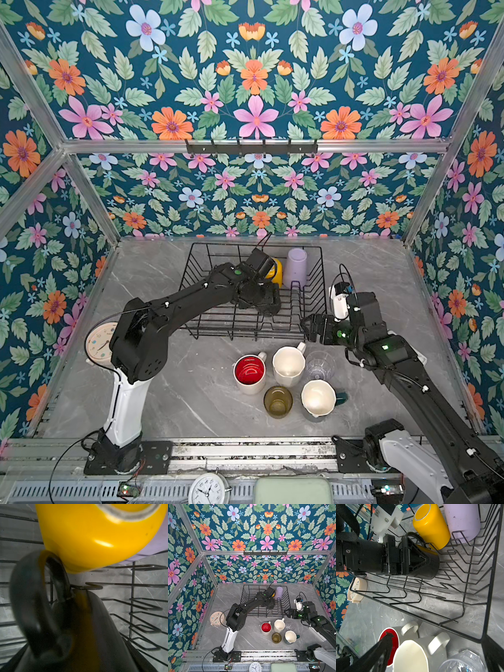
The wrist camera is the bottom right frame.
the yellow mug at <431, 528> distance to camera: 9.3 inches
the lilac tumbler at <462, 521> ↔ the yellow mug at <431, 528> distance: 3.0 inches
proximity winner the black mug at <430, 571> vs the surface at <419, 596>: The black mug at <430, 571>
the lilac tumbler at <462, 521> camera distance: 7.9 inches
far object the surface at <338, 537> vs the surface at <342, 658>: The surface at <342, 658>
lens-to-surface at <447, 548> distance: 12.0 inches
